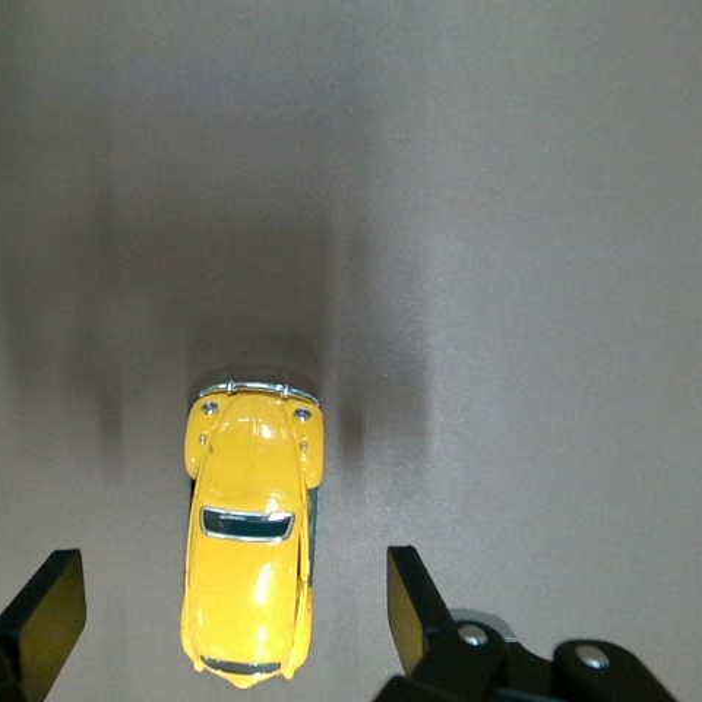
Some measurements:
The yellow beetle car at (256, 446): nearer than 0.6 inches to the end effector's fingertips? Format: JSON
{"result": false}

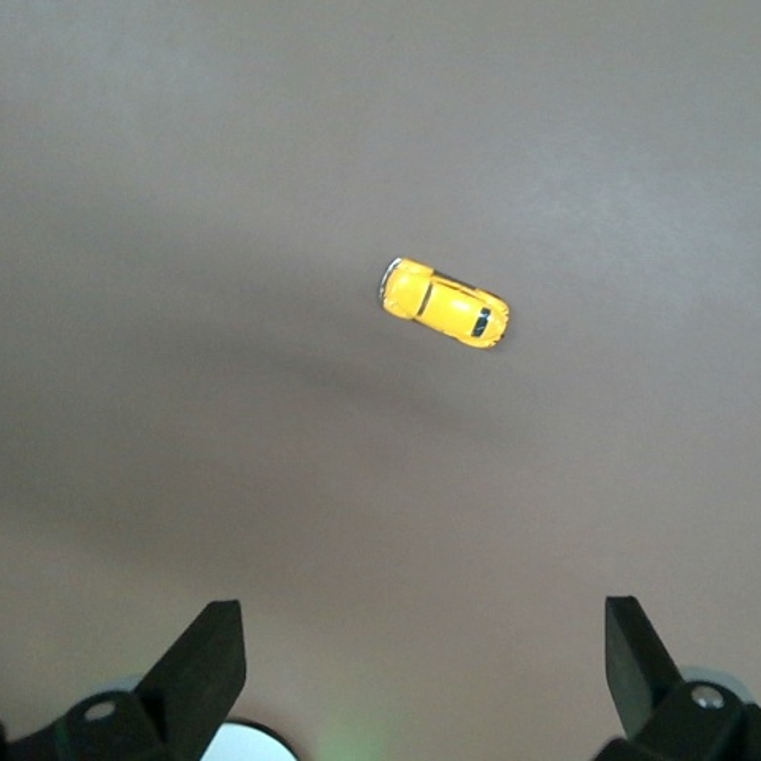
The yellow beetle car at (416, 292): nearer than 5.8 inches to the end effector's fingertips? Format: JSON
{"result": false}

